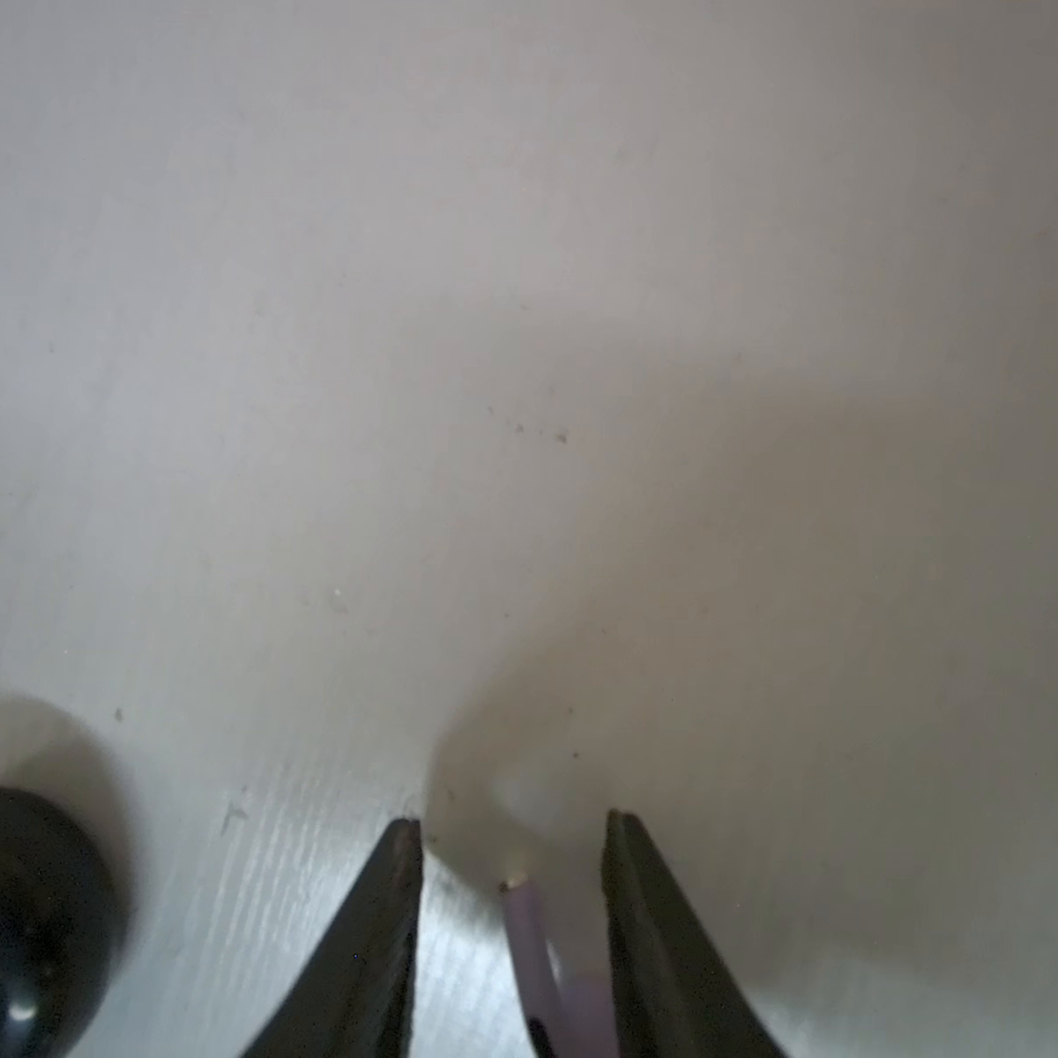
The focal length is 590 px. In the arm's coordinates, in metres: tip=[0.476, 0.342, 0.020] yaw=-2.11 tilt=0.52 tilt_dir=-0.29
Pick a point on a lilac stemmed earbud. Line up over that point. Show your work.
Lilac stemmed earbud: at (528, 945)
Spot straight below the gripper: (512, 830)
Error right in the image ≈ 0.002 m
Error up in the image ≈ -0.017 m
Image right, in the arm's axes = (cos(yaw), sin(yaw)) = (cos(-2.11), sin(-2.11)) = (-0.513, -0.858)
Image up, in the arm's axes = (-sin(yaw), cos(yaw)) = (0.858, -0.513)
Move = error right * image right + error up * image up = 0.002 * (-0.513, -0.858) + (-0.017) * (0.858, -0.513) = (-0.016, 0.007) m
Target = tip + move = (0.476, 0.342) + (-0.016, 0.007) = (0.460, 0.349) m
Length of the move = sqrt((-0.016)^2 + 0.007^2) = 0.017 m
Lined up to begin with (within 0.02 m)? 0.017 < 0.02, so yes
